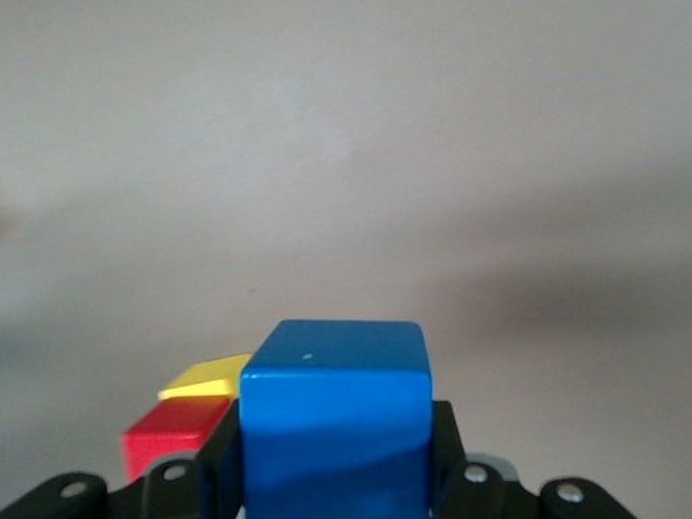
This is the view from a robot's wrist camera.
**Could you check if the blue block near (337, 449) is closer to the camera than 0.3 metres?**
yes

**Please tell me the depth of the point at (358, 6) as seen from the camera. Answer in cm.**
Roughly 32.8 centimetres from the viewpoint.

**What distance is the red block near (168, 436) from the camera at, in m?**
0.301 metres or so.

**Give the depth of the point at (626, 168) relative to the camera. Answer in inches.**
Close to 12.4 inches.

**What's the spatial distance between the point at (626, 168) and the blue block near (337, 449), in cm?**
Somewhere around 27.7 centimetres.

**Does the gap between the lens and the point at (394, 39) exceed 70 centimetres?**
no

